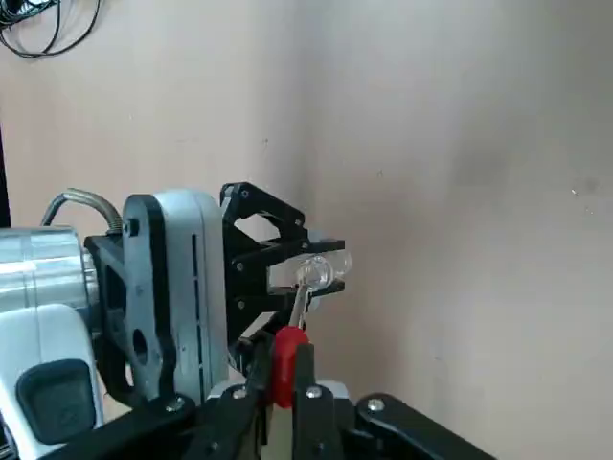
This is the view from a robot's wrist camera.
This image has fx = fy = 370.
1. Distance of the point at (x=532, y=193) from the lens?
34.7 centimeters
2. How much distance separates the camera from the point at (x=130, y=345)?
15.5 centimeters
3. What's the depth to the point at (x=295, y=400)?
11.0 centimeters
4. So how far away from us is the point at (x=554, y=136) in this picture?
33.2 centimeters
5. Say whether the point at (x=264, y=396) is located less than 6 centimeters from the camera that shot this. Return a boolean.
false
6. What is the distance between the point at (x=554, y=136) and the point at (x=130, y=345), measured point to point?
37.1 centimeters
